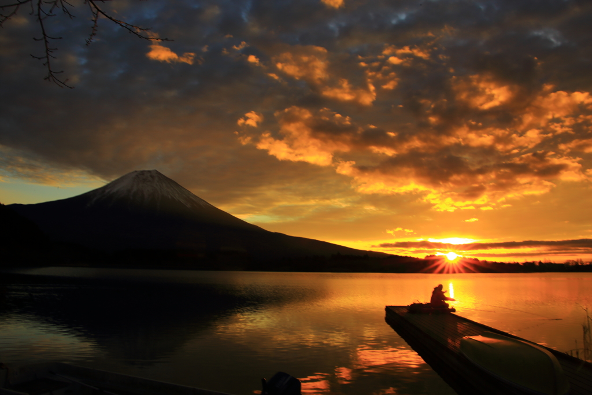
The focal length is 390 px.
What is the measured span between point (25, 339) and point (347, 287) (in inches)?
2465

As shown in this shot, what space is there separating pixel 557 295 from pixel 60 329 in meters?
65.8

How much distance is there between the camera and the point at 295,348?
1920 centimetres

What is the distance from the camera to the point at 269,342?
20.5 meters

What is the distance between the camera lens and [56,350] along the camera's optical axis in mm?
17016

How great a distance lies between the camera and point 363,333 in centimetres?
2380

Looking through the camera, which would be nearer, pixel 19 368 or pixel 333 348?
pixel 19 368

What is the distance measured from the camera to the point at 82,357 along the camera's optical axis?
16109 millimetres

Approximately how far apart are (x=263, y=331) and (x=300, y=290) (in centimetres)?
4098

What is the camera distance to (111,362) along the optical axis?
51.1ft

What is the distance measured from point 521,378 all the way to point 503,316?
27965mm

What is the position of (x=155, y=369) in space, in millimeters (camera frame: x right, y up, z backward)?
(-5343, -6538, -14695)

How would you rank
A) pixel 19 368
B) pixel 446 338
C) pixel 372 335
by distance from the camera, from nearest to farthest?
pixel 19 368
pixel 446 338
pixel 372 335

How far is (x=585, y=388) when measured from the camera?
33.1ft

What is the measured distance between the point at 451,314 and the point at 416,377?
1098 centimetres

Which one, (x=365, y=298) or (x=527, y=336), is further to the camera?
(x=365, y=298)

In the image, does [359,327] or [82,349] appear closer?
[82,349]

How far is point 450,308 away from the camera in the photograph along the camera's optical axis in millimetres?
24891

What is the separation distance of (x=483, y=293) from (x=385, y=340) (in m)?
50.9

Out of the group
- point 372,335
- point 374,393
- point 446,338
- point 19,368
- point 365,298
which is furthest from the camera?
point 365,298

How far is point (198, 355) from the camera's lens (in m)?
17.1

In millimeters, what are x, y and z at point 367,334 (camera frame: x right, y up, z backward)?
(4356, -8360, -23625)

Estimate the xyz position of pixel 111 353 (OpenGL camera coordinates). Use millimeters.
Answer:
(-8102, -6847, -16984)
